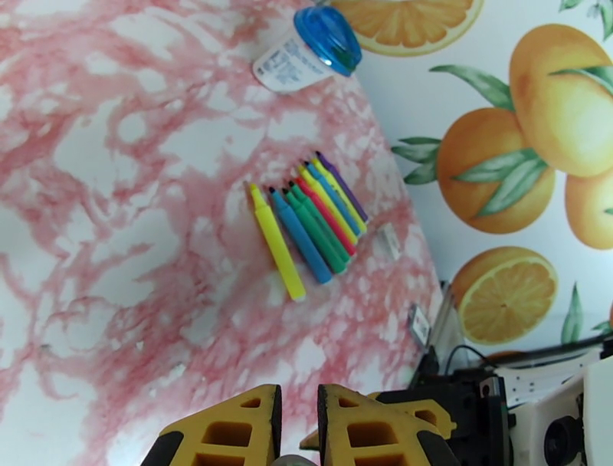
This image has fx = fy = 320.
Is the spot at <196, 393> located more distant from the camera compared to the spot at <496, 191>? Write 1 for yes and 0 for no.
0
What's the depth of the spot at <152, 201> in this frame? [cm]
23.5 cm
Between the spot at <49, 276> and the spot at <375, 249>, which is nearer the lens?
The spot at <49, 276>
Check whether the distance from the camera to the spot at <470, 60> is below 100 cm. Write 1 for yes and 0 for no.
1
